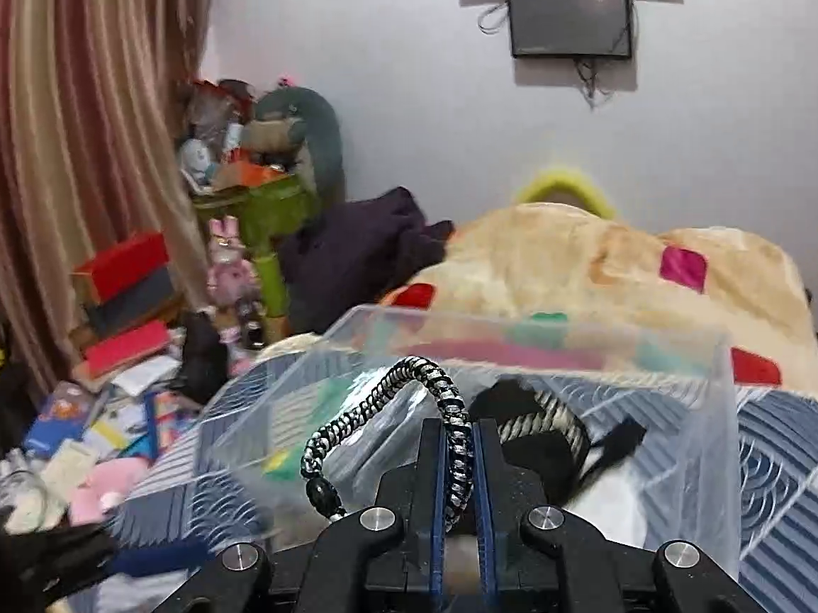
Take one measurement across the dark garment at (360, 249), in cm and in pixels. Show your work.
True size: about 29.2 cm
Edge pixels: (290, 292), (421, 212)
Apparent size = sqrt((421 - 290)^2 + (292 - 212)^2) = 153 px
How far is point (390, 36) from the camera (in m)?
1.392
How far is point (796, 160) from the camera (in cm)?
105.7
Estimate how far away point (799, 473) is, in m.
0.182
